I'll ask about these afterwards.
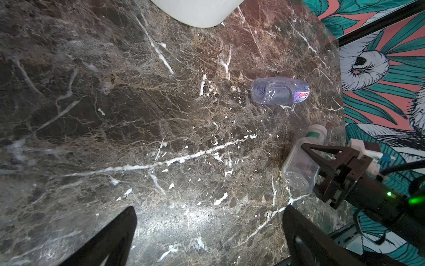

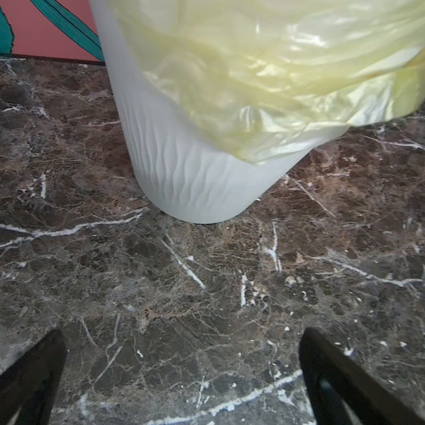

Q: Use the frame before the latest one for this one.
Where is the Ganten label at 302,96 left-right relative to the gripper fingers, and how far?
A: 21.8 cm to the right.
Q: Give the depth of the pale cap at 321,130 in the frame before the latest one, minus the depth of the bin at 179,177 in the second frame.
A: 12.9 cm.
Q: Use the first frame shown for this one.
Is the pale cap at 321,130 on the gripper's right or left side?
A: Right.
